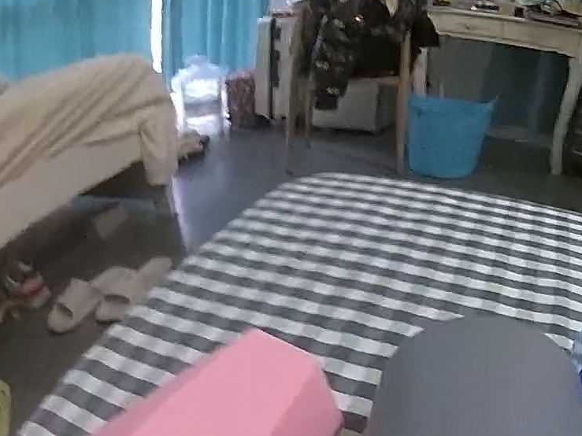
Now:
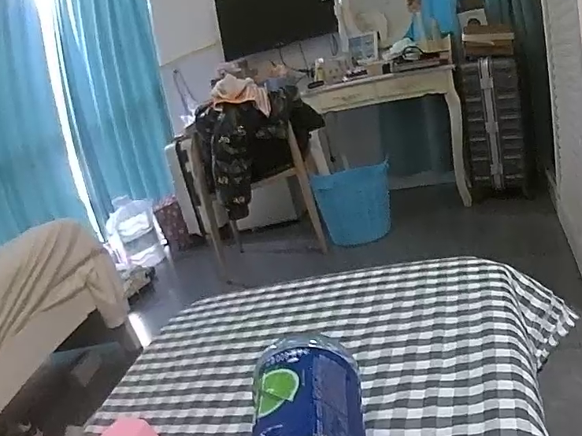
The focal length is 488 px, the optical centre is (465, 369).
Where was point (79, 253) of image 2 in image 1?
[141, 96]
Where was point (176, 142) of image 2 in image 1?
[272, 17]
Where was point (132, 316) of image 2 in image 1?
[175, 180]
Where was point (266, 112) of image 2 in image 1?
[391, 10]
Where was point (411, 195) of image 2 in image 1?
[498, 146]
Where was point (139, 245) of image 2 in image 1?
[200, 110]
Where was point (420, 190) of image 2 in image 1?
[509, 144]
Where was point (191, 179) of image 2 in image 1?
[278, 58]
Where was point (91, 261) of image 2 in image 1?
[152, 108]
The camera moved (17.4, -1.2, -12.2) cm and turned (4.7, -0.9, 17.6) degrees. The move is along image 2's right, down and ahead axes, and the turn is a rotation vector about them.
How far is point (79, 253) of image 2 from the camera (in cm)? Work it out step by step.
Same point in image 1: (141, 96)
Lens distortion: too large to triangulate
Depth ≈ 125.1 cm
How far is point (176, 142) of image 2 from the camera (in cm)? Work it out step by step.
Same point in image 1: (272, 17)
Lens distortion: too large to triangulate
Depth ≈ 218.5 cm
